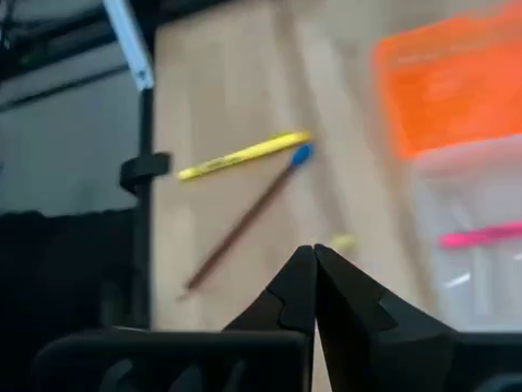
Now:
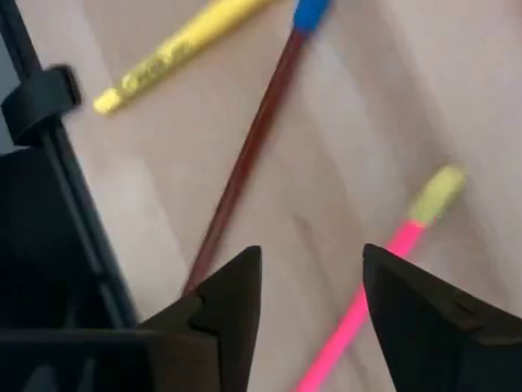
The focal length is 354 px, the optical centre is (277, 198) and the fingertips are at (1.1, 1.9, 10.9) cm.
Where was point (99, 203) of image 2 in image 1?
[158, 225]
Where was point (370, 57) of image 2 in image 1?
[322, 183]
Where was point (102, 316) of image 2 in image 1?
[126, 299]
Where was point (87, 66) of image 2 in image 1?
[181, 155]
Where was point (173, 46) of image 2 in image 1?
[230, 157]
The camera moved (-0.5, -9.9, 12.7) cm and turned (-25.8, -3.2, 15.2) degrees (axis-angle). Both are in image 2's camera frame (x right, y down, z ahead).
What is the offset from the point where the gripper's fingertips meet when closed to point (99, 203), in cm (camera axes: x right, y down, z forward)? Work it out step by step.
Same point in image 1: (158, 225)
Lens distortion: small
Corrected for the turn = (158, 225) rotated by (25.8, 3.2, -15.2) degrees = (164, 92)
Disparity in y = 92 - 203 = -111 px
Pixels from centre = 92 - 198 = -106 px
Depth = (focal length · move down - pixels from centre · move ahead) / disparity = (354 · (-9.9) - (-106) · 12.7) / (-111) = (-3504.6 - (-1346.2)) / (-111) = -2158.4 / (-111) = 19.4 cm
Right of the camera = (x - centre x) · depth / focal length = (99 - 277) · 19.4 / 354 = -9.8 cm
Down from the camera = (y - centre y) · depth / focal length = (203 - 198) · 19.4 / 354 = 0.3 cm
From the fingertips = (right, down, depth) - fingertips = (-9.8, 0.3, 19.4) - (1.1, 1.9, 10.9) = (-10.9, -1.6, 8.5) cm
Would the fingertips close on that exact spot? no
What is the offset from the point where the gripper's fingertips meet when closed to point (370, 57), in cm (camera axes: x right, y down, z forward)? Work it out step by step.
Same point in image 1: (322, 183)
Lens distortion: small
Corrected for the turn = (322, 183) rotated by (25.8, 3.2, -15.2) degrees = (320, -8)
Disparity in y = -8 - 57 = -65 px
Pixels from centre = -8 - 198 = -206 px
Depth = (focal length · move down - pixels from centre · move ahead) / disparity = (354 · (-9.9) - (-206) · 12.7) / (-65) = (-3504.6 - (-2616.2)) / (-65) = -888.4 / (-65) = 13.7 cm
Right of the camera = (x - centre x) · depth / focal length = (370 - 277) · 13.7 / 354 = 3.6 cm
Down from the camera = (y - centre y) · depth / focal length = (57 - 198) · 13.7 / 354 = -5.5 cm
From the fingertips = (right, down, depth) - fingertips = (3.6, -5.5, 13.7) - (1.1, 1.9, 10.9) = (2.5, -7.4, 2.8) cm
Would the fingertips close on that exact spot? no
